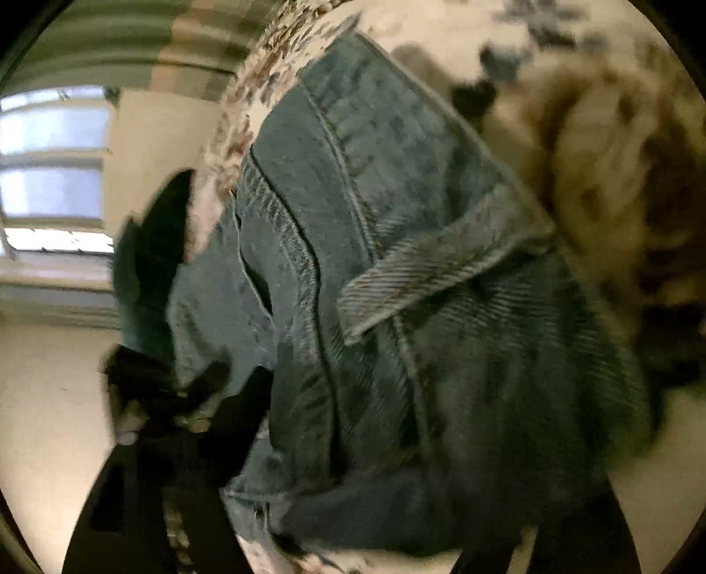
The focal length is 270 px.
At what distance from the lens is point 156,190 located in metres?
0.899

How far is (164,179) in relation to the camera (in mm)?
881

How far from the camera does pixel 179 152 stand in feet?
2.674

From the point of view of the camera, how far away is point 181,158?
84.2 cm

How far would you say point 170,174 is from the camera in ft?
2.870

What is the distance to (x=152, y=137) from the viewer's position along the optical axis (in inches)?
27.48

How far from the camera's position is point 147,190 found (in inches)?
34.55
